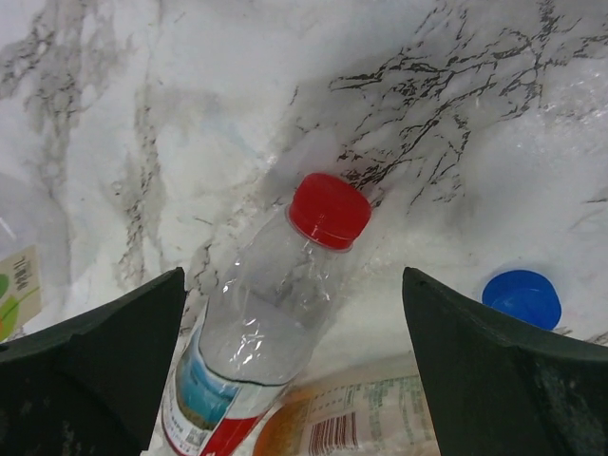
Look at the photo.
Query: Moving a pointer leftward across the image, is the blue cap at <522, 294> reached after the bottle at <254, 341>?
a: no
b: yes
Result: a
Query: To carry the bottle at <254, 341> over to the blue cap at <522, 294>, should the arm head toward the right side of the frame?
a: no
b: yes
Result: b
Query: Sorting the red cap at <330, 211> and the bottle at <254, 341> by pixel row counted from the top, largest first, which ends up first in the list: the red cap at <330, 211> or the bottle at <254, 341>?
a: the bottle
b: the red cap
Result: a
